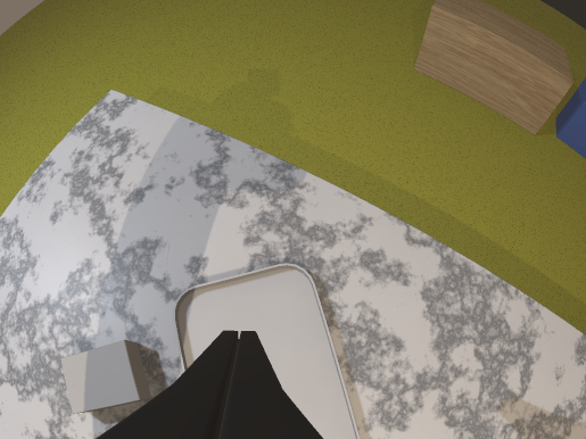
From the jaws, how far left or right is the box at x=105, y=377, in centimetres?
left 17.7
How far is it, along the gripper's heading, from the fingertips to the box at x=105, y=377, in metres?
0.177
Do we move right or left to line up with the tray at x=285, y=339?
right
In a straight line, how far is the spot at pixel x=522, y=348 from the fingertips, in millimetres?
422
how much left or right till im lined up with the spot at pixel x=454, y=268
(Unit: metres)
right 0.260
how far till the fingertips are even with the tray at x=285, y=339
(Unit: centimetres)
22.1
